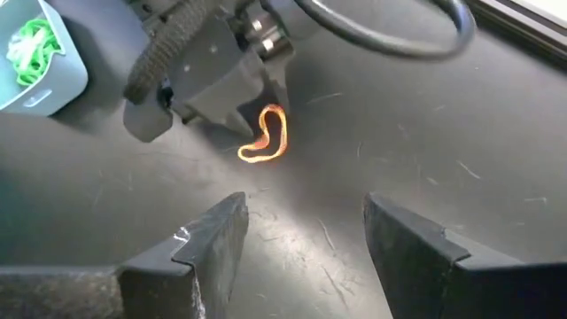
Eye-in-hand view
Along the gripper's own axes, the light teal basket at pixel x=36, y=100 is offset from the fingertips by 286 mm to the left, 5 mm up and 225 mm forward.
